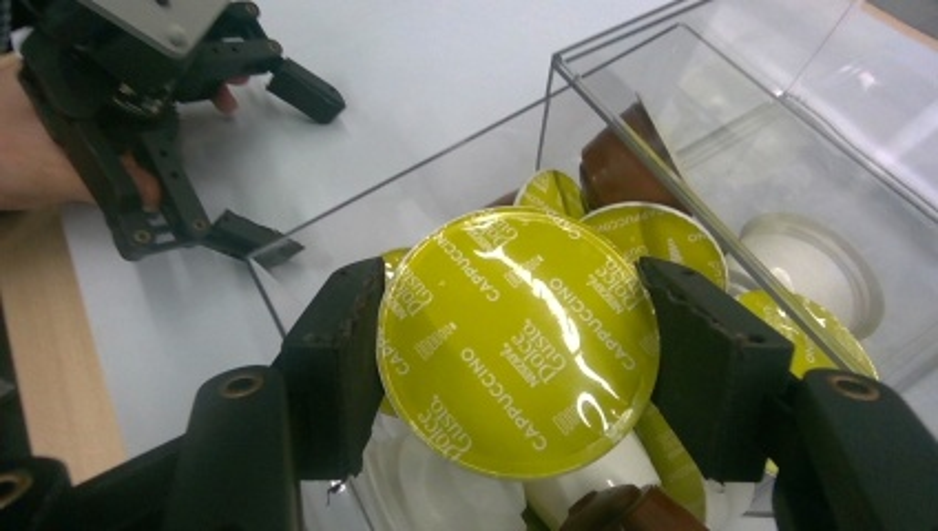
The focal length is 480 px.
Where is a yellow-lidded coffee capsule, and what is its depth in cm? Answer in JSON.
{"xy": [518, 326], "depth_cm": 8.8}
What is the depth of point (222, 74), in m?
0.24
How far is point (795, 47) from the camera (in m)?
0.31
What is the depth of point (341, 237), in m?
0.15
